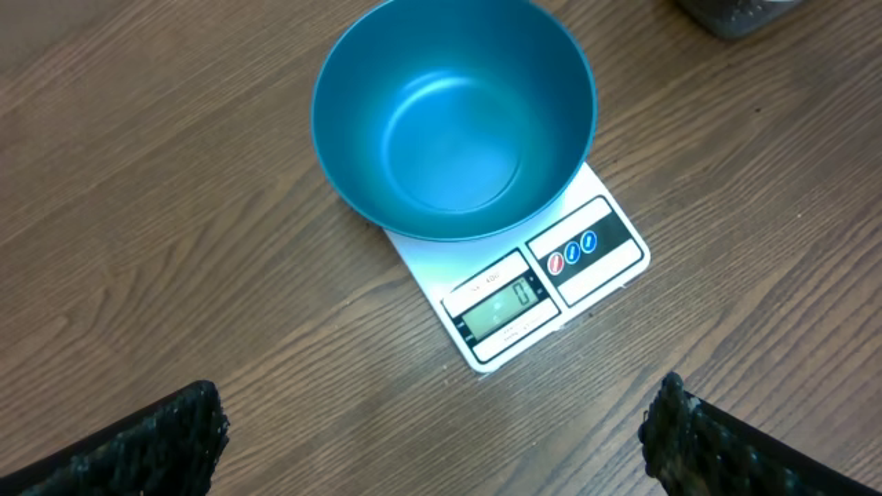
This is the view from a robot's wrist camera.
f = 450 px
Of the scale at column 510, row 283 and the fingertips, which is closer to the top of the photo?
the scale at column 510, row 283
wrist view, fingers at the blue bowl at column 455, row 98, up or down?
up
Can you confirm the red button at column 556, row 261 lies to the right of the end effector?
yes
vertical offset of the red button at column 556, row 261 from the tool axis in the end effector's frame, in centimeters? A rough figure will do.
8 centimetres down
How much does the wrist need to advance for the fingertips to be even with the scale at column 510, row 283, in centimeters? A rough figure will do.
approx. 20 centimetres
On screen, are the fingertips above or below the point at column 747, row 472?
above
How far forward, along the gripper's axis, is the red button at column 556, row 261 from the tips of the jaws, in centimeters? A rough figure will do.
approx. 21 centimetres
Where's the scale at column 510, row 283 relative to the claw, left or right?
right
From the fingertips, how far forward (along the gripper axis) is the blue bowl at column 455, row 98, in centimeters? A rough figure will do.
approx. 28 centimetres
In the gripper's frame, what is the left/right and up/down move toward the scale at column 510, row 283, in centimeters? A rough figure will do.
5 centimetres right, 9 centimetres down
